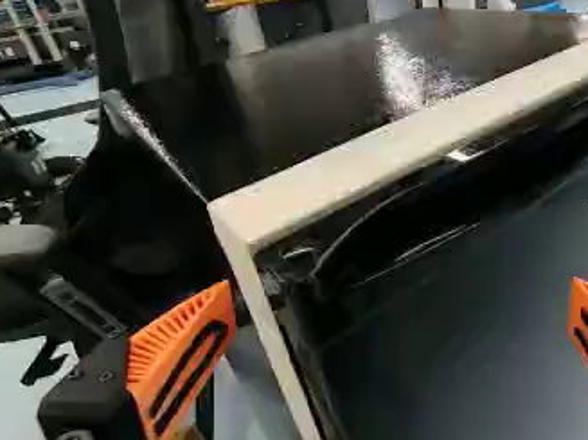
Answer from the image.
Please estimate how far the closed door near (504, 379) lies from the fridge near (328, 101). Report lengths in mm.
223

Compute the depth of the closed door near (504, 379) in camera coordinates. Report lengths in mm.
256

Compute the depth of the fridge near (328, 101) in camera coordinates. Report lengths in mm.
306

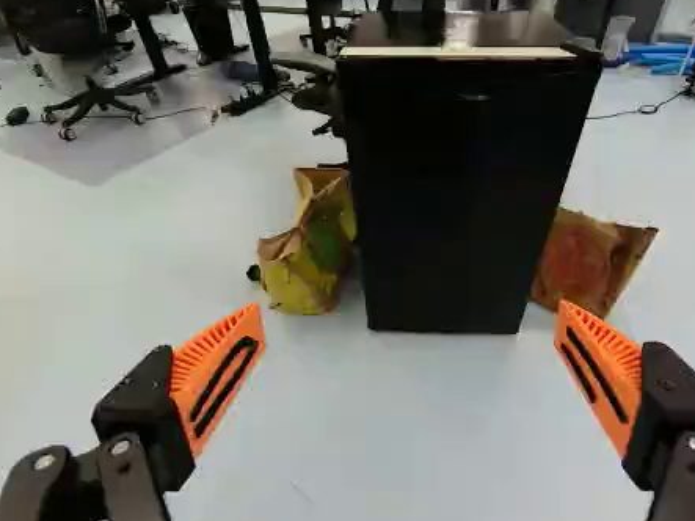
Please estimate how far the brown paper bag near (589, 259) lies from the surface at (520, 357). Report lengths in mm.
350

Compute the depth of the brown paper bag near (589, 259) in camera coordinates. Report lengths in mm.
1002

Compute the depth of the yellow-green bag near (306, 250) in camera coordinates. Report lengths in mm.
1171

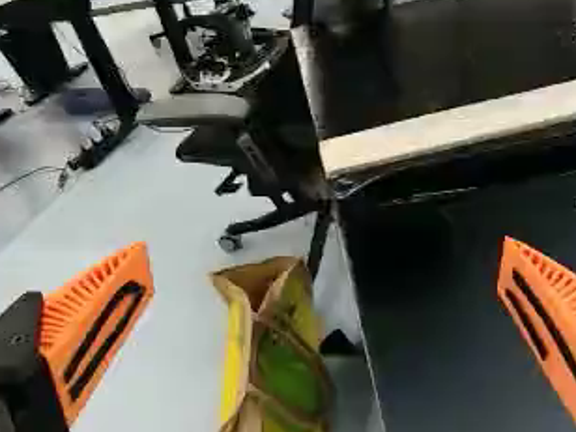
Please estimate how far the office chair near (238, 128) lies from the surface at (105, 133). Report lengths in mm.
1486

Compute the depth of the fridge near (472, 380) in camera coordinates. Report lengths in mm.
515

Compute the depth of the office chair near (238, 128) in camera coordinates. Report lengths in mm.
861

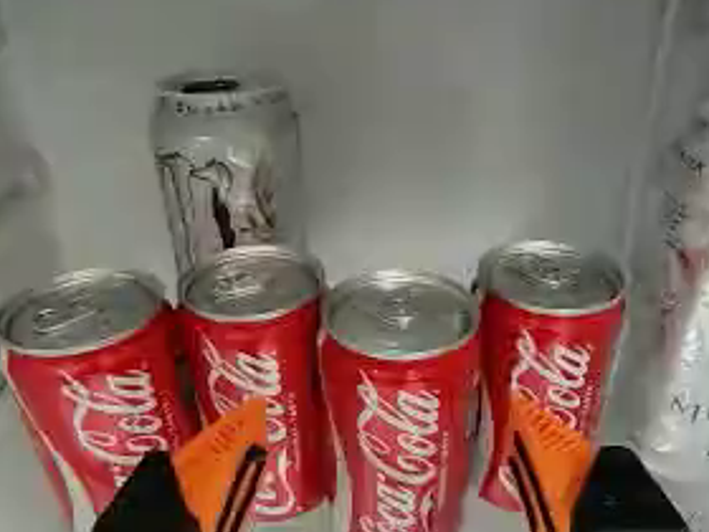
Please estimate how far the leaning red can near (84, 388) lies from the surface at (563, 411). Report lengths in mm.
164

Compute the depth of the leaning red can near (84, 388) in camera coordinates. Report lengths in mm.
191

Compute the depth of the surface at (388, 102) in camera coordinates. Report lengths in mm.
361

